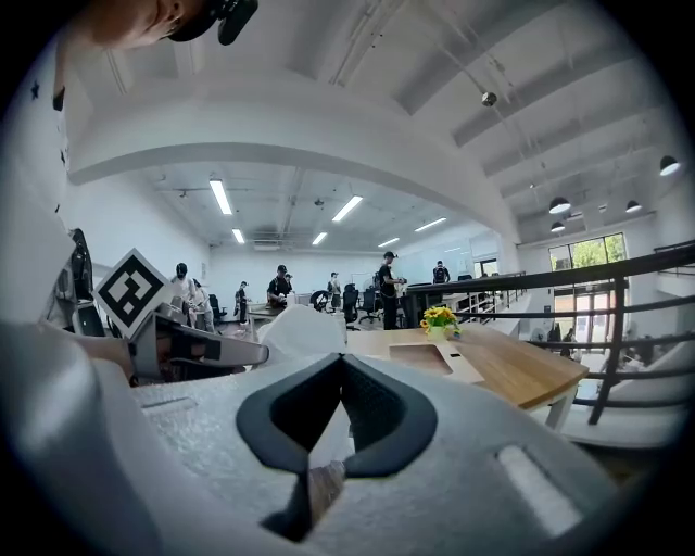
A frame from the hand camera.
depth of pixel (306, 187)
Around 3.49 m.
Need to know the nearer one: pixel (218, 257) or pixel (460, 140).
That's pixel (460, 140).
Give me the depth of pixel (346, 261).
About 6.03 m from the camera.
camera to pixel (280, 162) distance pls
It's about 1.19 m away.
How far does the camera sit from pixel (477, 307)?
Roughly 2.48 m.
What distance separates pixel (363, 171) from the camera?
The depth is 1.42 m.
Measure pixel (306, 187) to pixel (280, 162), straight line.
That's roughly 2.57 m.
